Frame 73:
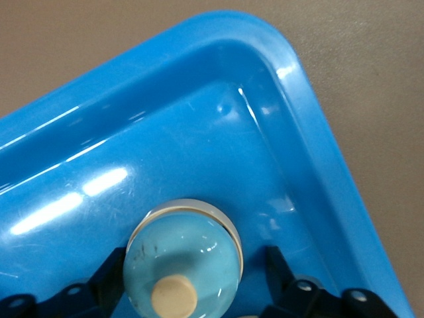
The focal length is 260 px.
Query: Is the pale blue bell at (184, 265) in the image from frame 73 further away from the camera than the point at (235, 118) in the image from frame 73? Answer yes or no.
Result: No.
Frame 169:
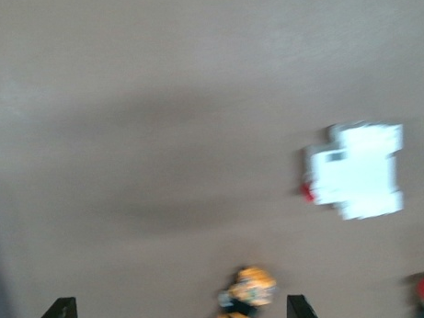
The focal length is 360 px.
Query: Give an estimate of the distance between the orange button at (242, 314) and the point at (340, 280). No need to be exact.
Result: 10 centimeters.
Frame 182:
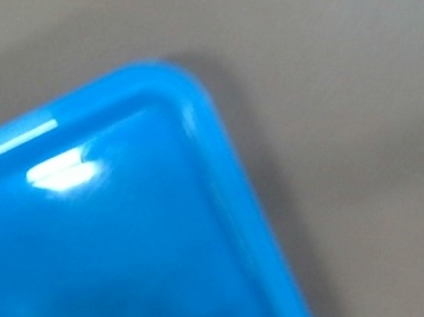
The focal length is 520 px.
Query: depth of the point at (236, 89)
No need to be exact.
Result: 30 centimeters.
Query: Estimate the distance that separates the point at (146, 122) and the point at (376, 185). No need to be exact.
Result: 14 centimeters.
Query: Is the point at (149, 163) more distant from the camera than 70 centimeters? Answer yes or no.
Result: No.
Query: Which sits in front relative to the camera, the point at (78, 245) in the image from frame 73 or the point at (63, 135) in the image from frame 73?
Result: The point at (63, 135) in the image from frame 73.
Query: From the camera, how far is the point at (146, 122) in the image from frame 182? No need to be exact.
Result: 30 centimeters.
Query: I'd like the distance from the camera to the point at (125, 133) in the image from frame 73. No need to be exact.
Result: 14 centimeters.
